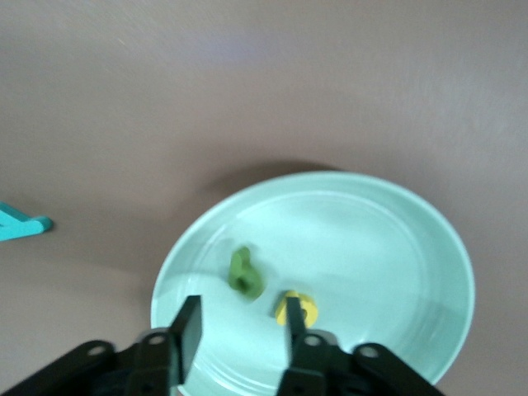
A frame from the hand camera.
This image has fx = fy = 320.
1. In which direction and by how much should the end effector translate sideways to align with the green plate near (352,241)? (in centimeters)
right: 6.6
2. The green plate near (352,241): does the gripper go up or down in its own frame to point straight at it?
up
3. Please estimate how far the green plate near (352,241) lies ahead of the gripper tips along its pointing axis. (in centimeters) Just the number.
4.1
